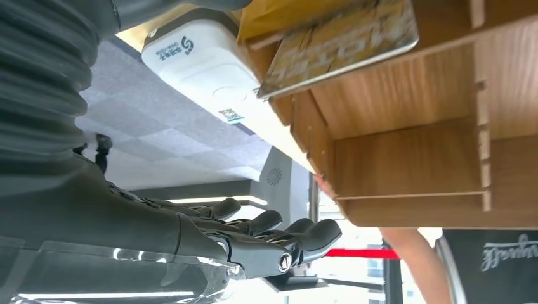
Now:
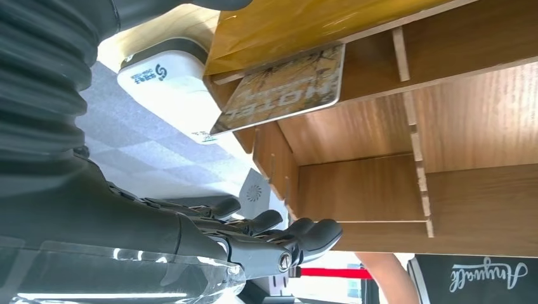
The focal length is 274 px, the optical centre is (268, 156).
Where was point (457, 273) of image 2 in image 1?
[489, 251]
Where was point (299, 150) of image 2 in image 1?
[334, 123]
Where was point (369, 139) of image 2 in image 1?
[414, 106]
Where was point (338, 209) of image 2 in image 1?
[380, 183]
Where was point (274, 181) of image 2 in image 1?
[312, 155]
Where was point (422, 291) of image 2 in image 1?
[452, 271]
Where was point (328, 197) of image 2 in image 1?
[369, 171]
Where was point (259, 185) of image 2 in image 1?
[279, 168]
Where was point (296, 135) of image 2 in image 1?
[332, 107]
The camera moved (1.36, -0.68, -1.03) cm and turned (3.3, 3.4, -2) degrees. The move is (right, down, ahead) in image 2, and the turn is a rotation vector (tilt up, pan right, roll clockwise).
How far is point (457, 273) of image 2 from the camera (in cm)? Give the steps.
Match in image 1: (489, 251)
Lens distortion: small
Corrected for the turn = (489, 251) rotated by (-3.3, -3.4, 2) degrees = (464, 272)
Shift in x = 464 - 457 = 7 px, too small to triangulate
Estimated depth ~ 74.2 cm
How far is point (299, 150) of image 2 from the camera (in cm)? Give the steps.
Match in image 1: (334, 123)
Lens distortion: small
Corrected for the turn = (334, 123) rotated by (-3.3, -3.4, 2) degrees = (318, 141)
Shift in x = 318 - 299 = 19 px
Pixels from centre = 318 - 268 = 50 px
Depth = (focal length * move right - pixels from centre * move ahead) / shift = (274 * 1.36 - 50 * (-1.03)) / 19 = (372.64 - (-51.5)) / 19 = 424.14 / 19 = 22.3 cm
